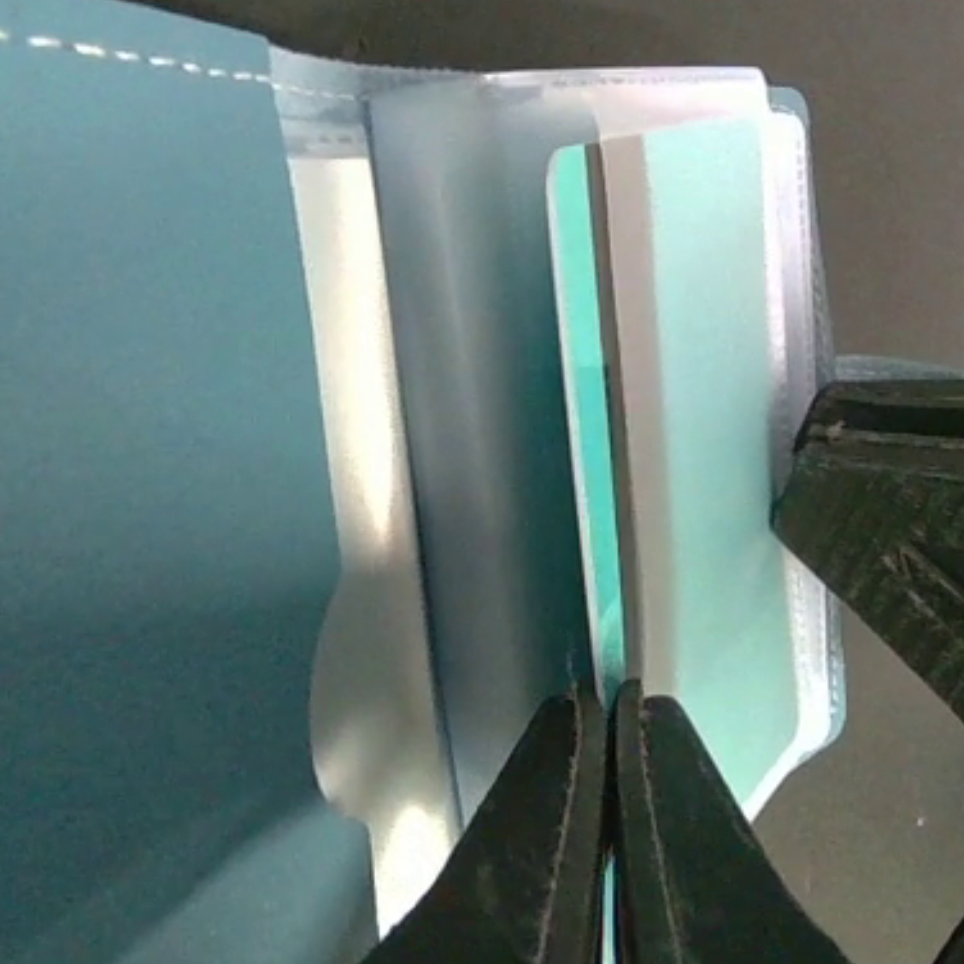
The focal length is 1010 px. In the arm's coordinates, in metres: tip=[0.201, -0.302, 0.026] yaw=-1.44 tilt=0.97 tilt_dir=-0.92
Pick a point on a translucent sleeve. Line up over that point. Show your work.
Translucent sleeve: pixel (460, 496)
Going straight down, the gripper lands at: (500, 715)
Error right in the image ≈ -0.010 m
Error up in the image ≈ 0.024 m
Image right, in the arm's axes = (cos(yaw), sin(yaw)) = (cos(-1.44), sin(-1.44)) = (0.130, -0.991)
Image up, in the arm's axes = (-sin(yaw), cos(yaw)) = (0.991, 0.130)
Move = error right * image right + error up * image up = -0.010 * (0.130, -0.991) + 0.024 * (0.991, 0.130) = (0.022, 0.013) m
Goal = tip + move = (0.201, -0.302) + (0.022, 0.013) = (0.223, -0.289) m
Length of the move = sqrt(0.022^2 + 0.013^2) = 0.026 m
Lined up already (within 0.02 m)? 0.026 >= 0.02, so no
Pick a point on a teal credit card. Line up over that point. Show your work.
Teal credit card: pixel (703, 444)
Going straight down, the gripper lands at: (500, 715)
Error right in the image ≈ 0.020 m
Error up in the image ≈ 0.028 m
Image right, in the arm's axes = (cos(yaw), sin(yaw)) = (cos(-1.44), sin(-1.44)) = (0.130, -0.991)
Image up, in the arm's axes = (-sin(yaw), cos(yaw)) = (0.991, 0.130)
Move = error right * image right + error up * image up = 0.020 * (0.130, -0.991) + 0.028 * (0.991, 0.130) = (0.030, -0.016) m
Goal = tip + move = (0.201, -0.302) + (0.030, -0.016) = (0.231, -0.318) m
Length of the move = sqrt(0.030^2 + (-0.016)^2) = 0.034 m
Lined up already (within 0.02 m)? 0.034 >= 0.02, so no
